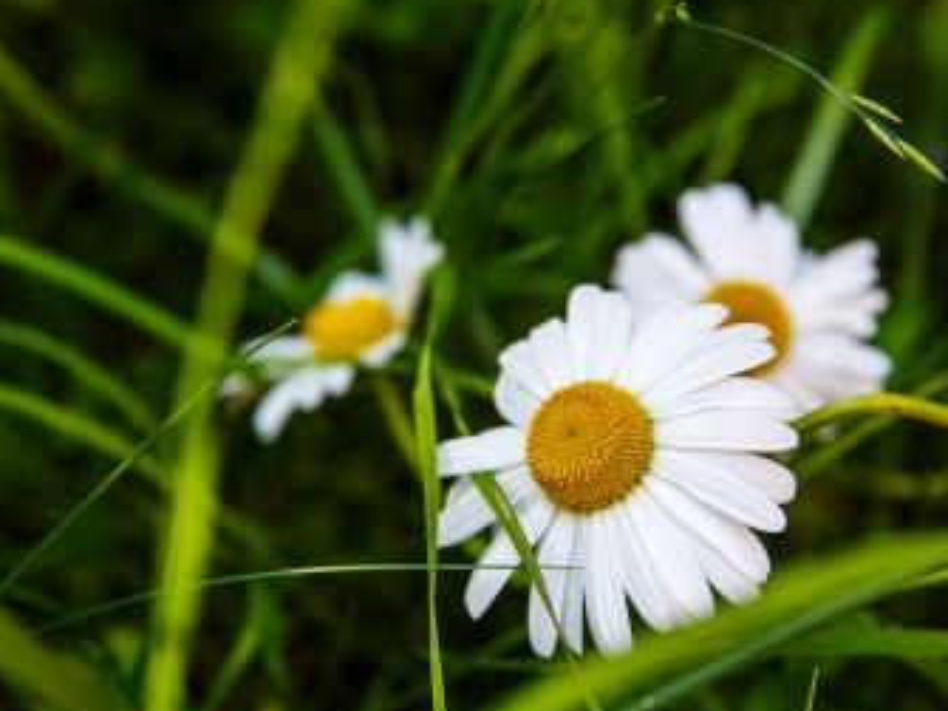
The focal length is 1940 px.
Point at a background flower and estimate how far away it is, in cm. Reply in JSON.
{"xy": [771, 290], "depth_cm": 28.2}
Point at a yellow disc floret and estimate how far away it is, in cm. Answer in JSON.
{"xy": [590, 446], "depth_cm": 22.7}
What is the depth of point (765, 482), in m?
0.218
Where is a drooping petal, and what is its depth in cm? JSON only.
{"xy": [607, 587], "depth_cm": 22.0}
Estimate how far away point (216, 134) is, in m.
0.400
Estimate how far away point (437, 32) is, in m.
0.391
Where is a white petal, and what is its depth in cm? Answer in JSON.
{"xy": [553, 582], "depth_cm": 22.5}
